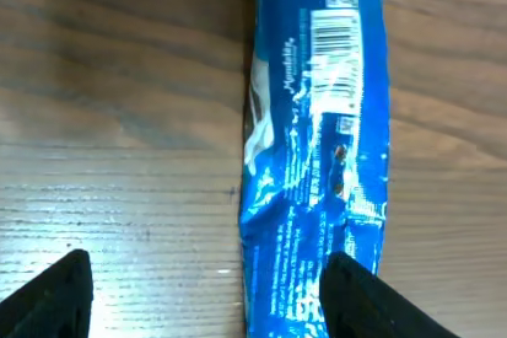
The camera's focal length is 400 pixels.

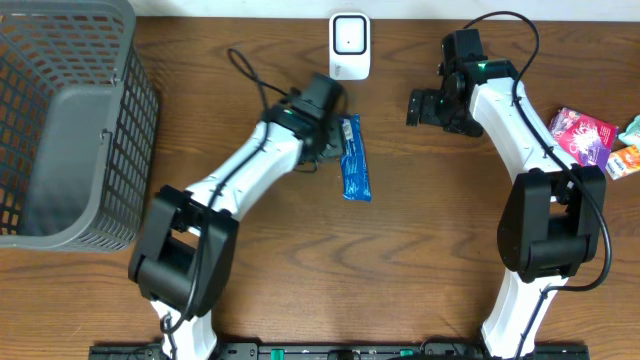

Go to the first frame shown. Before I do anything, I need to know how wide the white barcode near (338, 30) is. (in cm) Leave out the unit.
1.8
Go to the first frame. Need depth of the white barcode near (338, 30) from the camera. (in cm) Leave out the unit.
12.9
